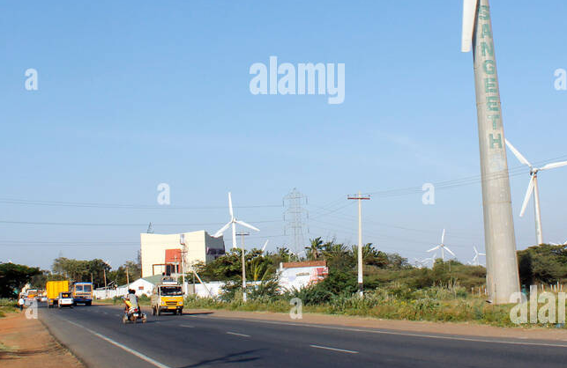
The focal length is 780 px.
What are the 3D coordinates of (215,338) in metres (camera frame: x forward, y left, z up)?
(27.78, 2.36, -5.37)

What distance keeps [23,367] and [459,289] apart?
27.6 m

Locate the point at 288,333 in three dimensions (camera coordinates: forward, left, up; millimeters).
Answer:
(29585, -209, -5534)

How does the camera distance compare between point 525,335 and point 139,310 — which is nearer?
point 525,335

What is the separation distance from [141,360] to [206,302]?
53.1 meters

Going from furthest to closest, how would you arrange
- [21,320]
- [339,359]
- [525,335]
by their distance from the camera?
[21,320]
[525,335]
[339,359]

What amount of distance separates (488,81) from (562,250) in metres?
39.7

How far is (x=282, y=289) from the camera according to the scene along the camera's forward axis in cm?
6693

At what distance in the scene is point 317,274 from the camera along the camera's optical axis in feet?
233

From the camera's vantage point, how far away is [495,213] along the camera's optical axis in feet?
112

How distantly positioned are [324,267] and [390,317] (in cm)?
3738

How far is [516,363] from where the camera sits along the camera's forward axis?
623 inches

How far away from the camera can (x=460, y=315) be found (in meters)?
34.1

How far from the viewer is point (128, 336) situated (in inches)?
1220

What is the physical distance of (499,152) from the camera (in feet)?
112

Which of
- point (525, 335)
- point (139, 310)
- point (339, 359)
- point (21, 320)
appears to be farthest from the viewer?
point (21, 320)

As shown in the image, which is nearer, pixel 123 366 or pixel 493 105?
pixel 123 366

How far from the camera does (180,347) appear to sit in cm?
2433

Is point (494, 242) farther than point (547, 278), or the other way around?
point (547, 278)

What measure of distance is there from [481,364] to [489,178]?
19.3 metres

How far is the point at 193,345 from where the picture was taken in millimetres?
24783

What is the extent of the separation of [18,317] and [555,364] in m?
53.9

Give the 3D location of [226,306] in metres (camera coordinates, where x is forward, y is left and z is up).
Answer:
(66.82, 4.80, -10.29)
